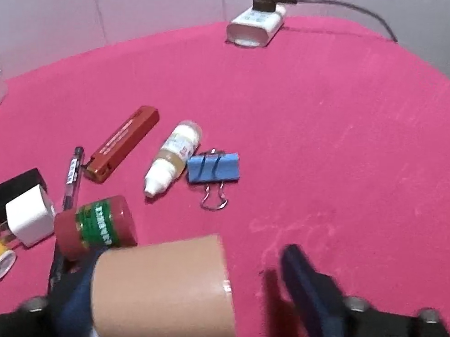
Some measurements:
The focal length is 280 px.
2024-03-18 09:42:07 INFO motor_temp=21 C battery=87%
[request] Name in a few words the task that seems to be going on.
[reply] picking up or placing an object
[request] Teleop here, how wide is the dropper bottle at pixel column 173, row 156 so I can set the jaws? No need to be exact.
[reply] Something like 19 millimeters.
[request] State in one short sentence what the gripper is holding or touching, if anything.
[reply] The gripper seems to be touching or holding a tan cylindrical object that looks like a roll of tape.
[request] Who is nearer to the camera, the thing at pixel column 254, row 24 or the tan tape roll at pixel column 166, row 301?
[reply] Pretty sure it's the tan tape roll.
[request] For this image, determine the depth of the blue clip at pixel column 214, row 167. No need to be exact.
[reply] Approximately 171 millimeters.
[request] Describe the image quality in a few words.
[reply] slightly soft, with a blurry foreground
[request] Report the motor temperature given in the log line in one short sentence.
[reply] The motor temperature is 21 C.
